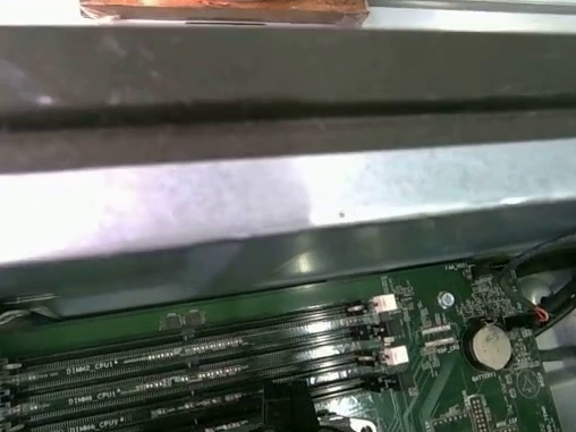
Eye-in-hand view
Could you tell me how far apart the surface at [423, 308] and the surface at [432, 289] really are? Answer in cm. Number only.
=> 1.1
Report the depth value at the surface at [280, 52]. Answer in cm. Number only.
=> 3.9
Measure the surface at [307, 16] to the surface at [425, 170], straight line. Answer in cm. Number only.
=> 23.8
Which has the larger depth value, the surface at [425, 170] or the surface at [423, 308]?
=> surface at [423, 308]
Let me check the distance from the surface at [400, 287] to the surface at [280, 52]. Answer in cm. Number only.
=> 18.0
